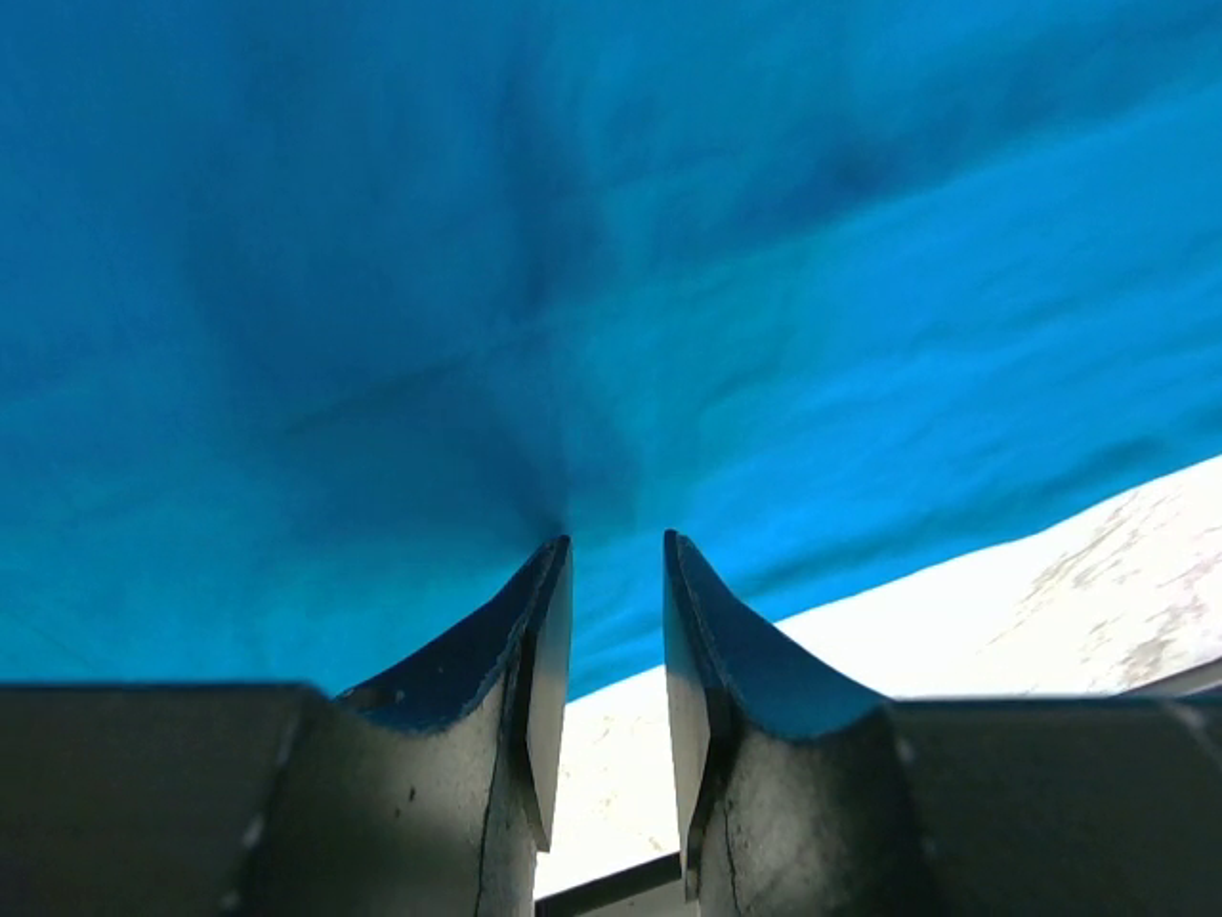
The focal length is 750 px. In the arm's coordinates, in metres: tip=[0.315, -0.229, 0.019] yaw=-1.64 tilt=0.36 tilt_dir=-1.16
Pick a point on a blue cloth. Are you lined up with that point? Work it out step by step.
Blue cloth: at (575, 287)
Where the gripper would land: (599, 522)
Error right in the image ≈ -0.003 m
Error up in the image ≈ 0.055 m
Image right, in the arm's axes = (cos(yaw), sin(yaw)) = (cos(-1.64), sin(-1.64)) = (-0.069, -0.998)
Image up, in the arm's axes = (-sin(yaw), cos(yaw)) = (0.998, -0.069)
Move = error right * image right + error up * image up = -0.003 * (-0.069, -0.998) + 0.055 * (0.998, -0.069) = (0.055, -0.001) m
New position = tip + move = (0.315, -0.229) + (0.055, -0.001) = (0.370, -0.230) m
Length of the move = sqrt(0.055^2 + (-0.001)^2) = 0.055 m
Lined up (within 0.02 m)? 0.055 >= 0.02, so no
